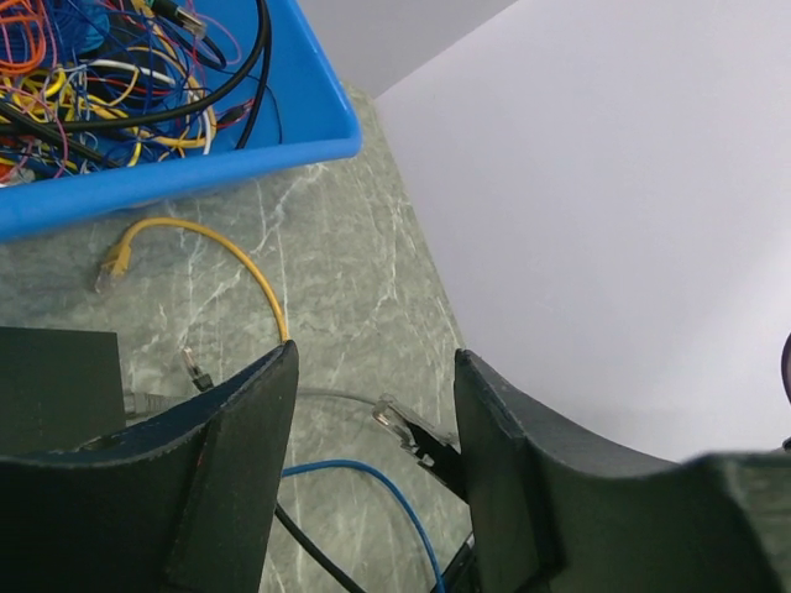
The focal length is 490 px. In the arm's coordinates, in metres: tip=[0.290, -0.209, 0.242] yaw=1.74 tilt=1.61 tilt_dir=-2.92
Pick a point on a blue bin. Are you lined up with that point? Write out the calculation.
Blue bin: pixel (319, 130)
Where the gripper would land if it went straight down: (28, 505)
Offset right in the picture ≈ 0.045 m
Offset up in the picture ≈ 0.345 m
Picture right, in the arm's axes = (cos(yaw), sin(yaw)) = (cos(1.74), sin(1.74)) = (-0.168, 0.986)
Picture up, in the arm's axes = (-sin(yaw), cos(yaw)) = (-0.986, -0.168)
Move = offset right × picture right + offset up × picture up = 0.045 × (-0.168, 0.986) + 0.345 × (-0.986, -0.168) = (-0.348, -0.014) m
Goal = tip + move = (0.290, -0.209) + (-0.348, -0.014) = (-0.058, -0.223) m
Length of the move = √((-0.348)² + (-0.014)²) = 0.348 m
Lined up (within 0.02 m)? 0.348 ≥ 0.02, so no
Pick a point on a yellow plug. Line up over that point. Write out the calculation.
Yellow plug: pixel (114, 266)
Where the gripper would land if it went straight down: (28, 505)
Offset right in the picture ≈ -0.030 m (measured in the arm's xy plane; from this camera angle, the point appears right of the landing spot)
Offset up in the picture ≈ 0.140 m
Picture right, in the arm's axes = (cos(yaw), sin(yaw)) = (cos(1.74), sin(1.74)) = (-0.168, 0.986)
Picture up, in the arm's axes = (-sin(yaw), cos(yaw)) = (-0.986, -0.168)
Move = offset right × picture right + offset up × picture up = -0.030 × (-0.168, 0.986) + 0.140 × (-0.986, -0.168) = (-0.133, -0.053) m
Goal = tip + move = (0.290, -0.209) + (-0.133, -0.053) = (0.157, -0.262) m
Length of the move = √((-0.133)² + (-0.053)²) = 0.143 m
Already lined up (within 0.02 m)? 0.143 ≥ 0.02, so no
